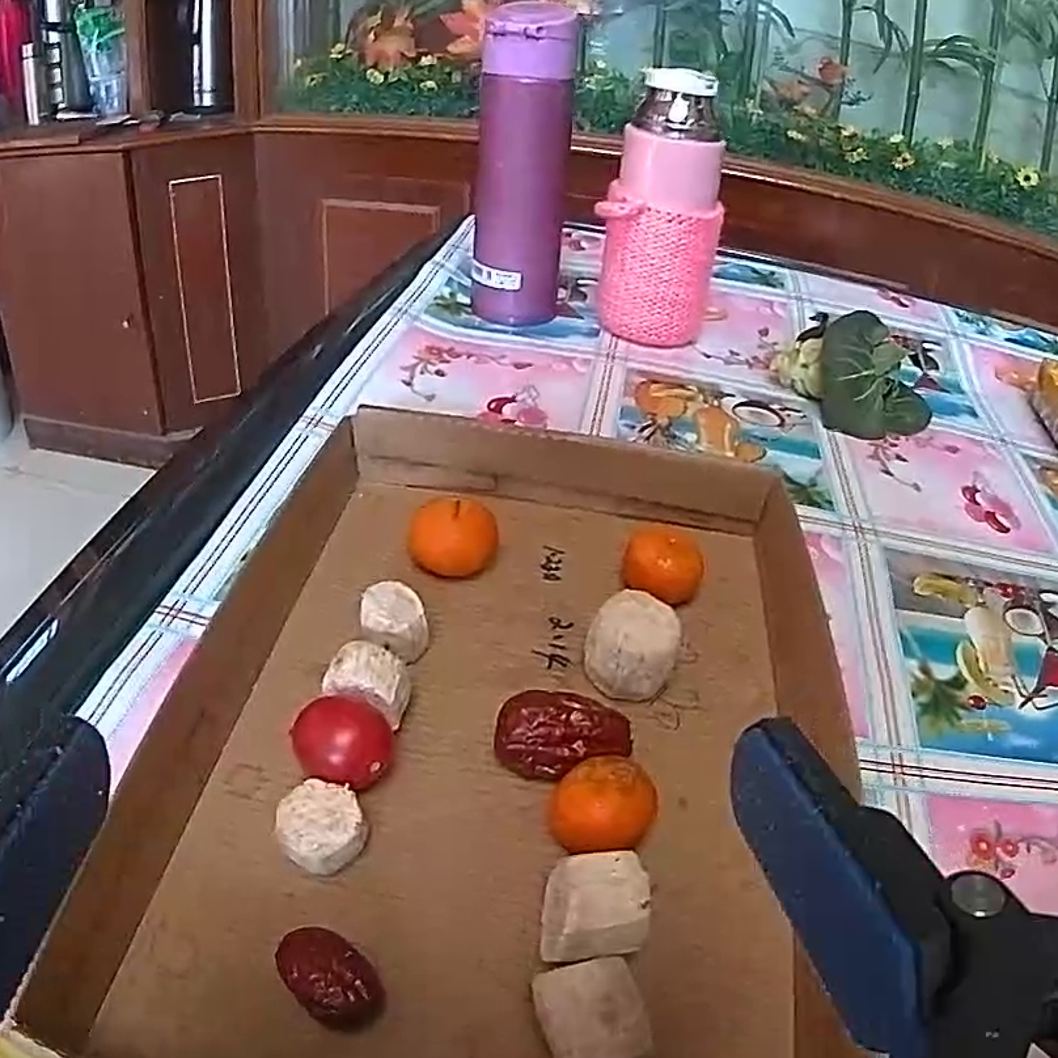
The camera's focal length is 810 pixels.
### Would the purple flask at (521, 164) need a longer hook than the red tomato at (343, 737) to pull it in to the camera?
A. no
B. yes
B

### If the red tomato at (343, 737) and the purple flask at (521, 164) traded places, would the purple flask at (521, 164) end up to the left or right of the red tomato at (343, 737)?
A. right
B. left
B

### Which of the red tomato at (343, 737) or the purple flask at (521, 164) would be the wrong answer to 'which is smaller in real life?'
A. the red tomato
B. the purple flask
B

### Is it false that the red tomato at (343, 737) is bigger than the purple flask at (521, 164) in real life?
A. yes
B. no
A

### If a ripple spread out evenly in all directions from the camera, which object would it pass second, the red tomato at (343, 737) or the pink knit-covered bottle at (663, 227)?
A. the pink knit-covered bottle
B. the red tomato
A

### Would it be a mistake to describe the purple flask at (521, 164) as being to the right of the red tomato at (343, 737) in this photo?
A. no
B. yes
A

